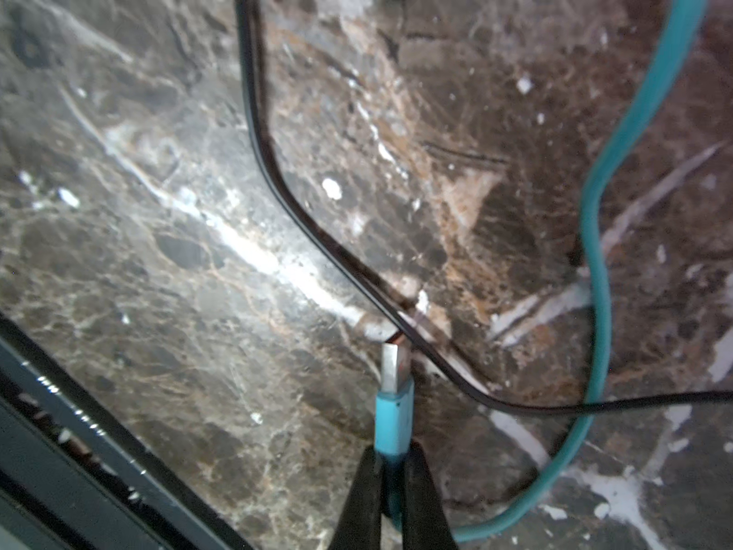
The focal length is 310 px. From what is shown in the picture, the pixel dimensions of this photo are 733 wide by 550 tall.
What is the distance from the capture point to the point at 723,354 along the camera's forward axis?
0.082m

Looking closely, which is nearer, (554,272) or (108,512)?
(554,272)

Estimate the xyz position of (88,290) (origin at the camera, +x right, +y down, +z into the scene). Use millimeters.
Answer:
(-80, 4, 96)

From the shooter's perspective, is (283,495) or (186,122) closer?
(186,122)

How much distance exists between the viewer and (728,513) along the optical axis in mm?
92

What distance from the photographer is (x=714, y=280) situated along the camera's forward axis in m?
0.078

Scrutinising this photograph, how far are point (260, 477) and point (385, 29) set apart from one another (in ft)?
0.418

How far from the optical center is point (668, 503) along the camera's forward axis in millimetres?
93

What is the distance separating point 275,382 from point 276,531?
5.4 cm

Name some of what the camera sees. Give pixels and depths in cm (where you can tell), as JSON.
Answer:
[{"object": "bench", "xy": [119, 237], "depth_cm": 9.1}, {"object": "black cable", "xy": [286, 190]}, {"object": "teal cable", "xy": [594, 237]}]

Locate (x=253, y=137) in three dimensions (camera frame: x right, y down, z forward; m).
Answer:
(-0.028, -0.032, 0.081)

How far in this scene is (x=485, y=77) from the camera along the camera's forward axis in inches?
2.91

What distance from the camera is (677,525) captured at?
0.308 ft

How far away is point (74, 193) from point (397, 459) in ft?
0.364

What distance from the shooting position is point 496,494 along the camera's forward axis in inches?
3.84

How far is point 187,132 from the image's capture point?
8.4 cm

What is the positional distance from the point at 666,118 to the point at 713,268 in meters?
0.041
